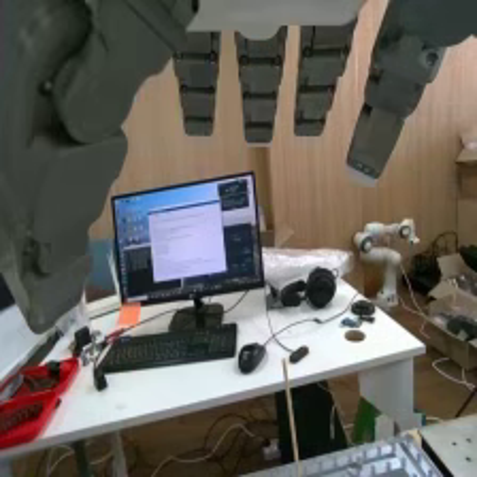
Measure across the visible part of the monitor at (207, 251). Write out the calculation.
Physical span ≈ 52.3 cm
Edge pixels: (119, 260), (258, 246)
Span in pixels = √((258 - 119)² + (260 - 246)²) = 140 px
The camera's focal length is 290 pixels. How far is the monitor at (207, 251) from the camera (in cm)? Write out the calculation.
Depth = focal length · physical span / span in pixels = 290 · 52.3 / 140 = 108.3 cm
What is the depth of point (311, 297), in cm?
106.4
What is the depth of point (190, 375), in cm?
82.8
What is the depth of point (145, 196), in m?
1.083
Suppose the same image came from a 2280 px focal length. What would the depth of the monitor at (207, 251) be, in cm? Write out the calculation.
Depth = focal length · physical span / span in pixels = 2280 · 52.3 / 140 = 851.7 cm
